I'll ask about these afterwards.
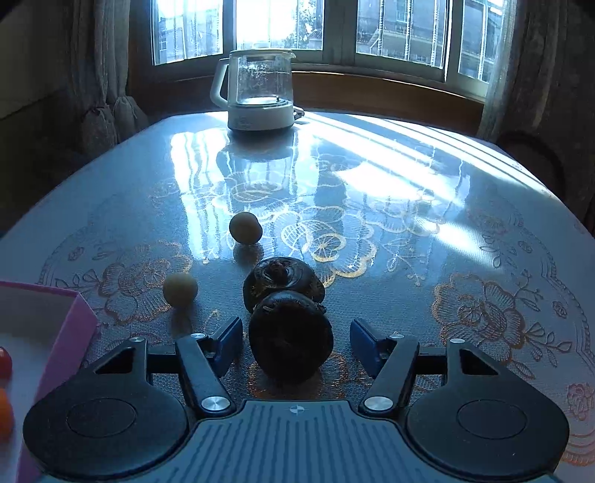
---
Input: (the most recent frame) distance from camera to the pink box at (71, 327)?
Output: 125mm
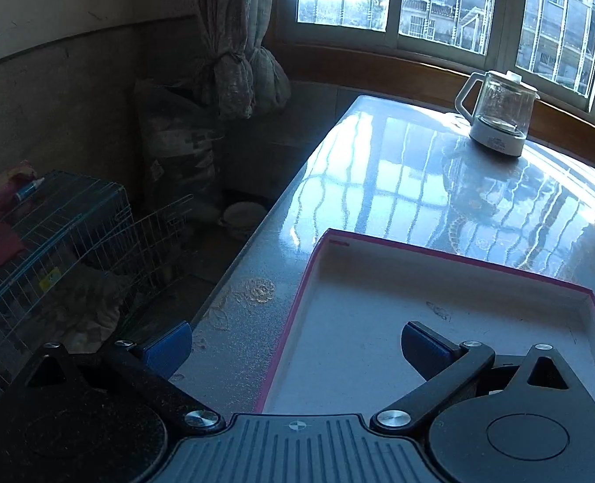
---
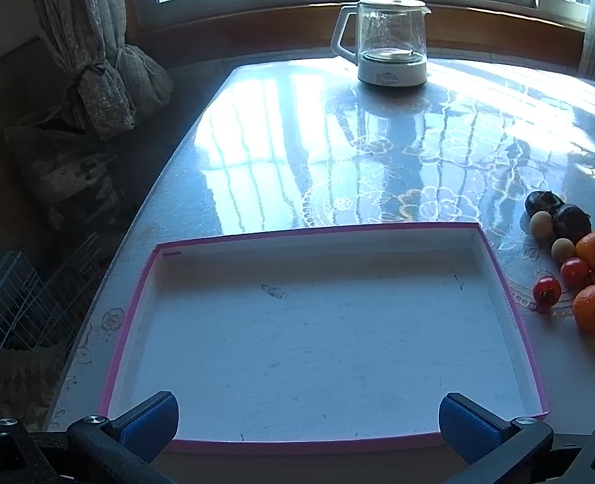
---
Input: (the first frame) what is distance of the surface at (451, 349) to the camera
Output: 84mm
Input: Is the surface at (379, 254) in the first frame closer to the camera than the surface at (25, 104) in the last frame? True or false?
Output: true
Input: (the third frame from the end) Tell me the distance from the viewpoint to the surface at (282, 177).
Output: 330mm
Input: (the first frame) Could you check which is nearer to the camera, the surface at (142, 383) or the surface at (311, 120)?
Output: the surface at (142, 383)
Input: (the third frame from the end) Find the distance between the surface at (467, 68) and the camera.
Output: 787mm
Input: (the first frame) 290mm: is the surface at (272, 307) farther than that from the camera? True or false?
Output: false
